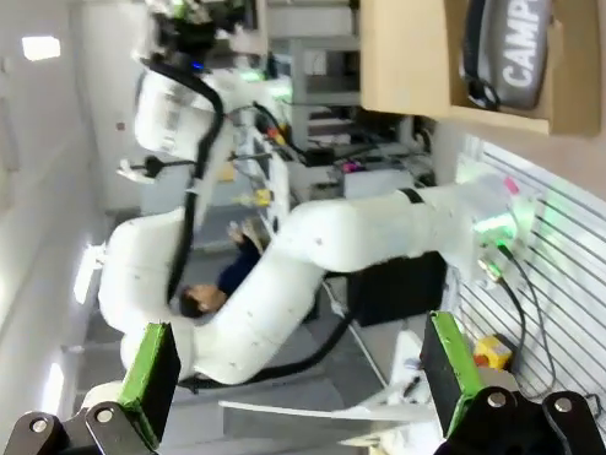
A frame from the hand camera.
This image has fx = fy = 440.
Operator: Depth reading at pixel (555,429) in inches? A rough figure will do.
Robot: 3 inches
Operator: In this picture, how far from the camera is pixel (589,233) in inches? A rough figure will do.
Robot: 23 inches
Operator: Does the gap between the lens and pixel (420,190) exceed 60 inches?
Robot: No
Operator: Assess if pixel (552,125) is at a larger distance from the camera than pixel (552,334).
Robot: No
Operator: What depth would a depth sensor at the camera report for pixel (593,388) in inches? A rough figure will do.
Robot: 23 inches
